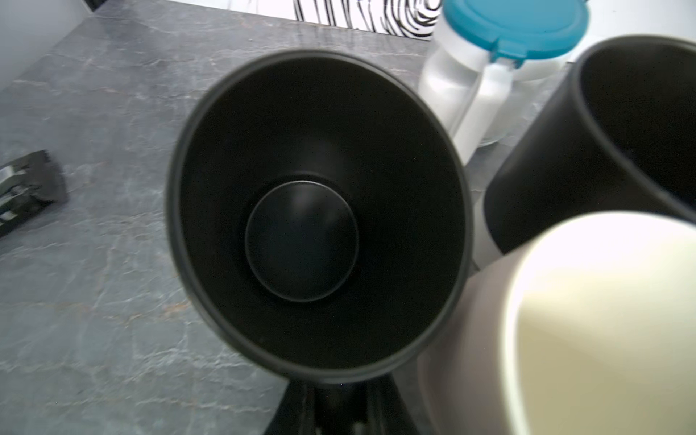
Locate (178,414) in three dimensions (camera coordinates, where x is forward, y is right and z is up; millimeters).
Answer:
(126, -84, -97)

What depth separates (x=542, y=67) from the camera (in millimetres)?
139

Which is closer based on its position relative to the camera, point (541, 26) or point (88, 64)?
point (541, 26)

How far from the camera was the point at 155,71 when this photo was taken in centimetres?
24.2

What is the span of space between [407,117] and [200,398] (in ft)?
0.532

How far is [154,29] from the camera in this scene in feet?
0.896

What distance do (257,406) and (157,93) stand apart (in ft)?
0.853

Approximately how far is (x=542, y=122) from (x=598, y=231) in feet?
0.172

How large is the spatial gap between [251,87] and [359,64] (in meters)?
0.031

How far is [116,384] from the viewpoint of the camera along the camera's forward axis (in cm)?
13.2

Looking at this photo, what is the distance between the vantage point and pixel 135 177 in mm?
189

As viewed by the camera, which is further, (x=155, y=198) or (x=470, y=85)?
(x=155, y=198)

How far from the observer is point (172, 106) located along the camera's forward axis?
221 mm

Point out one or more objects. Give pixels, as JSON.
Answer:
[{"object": "black mug", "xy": [318, 218]}]

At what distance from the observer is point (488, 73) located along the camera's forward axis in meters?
0.133

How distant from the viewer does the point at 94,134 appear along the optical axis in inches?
8.15

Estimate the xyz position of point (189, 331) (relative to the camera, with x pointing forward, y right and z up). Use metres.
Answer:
(0.143, -0.089, -0.063)

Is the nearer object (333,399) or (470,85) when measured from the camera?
(333,399)
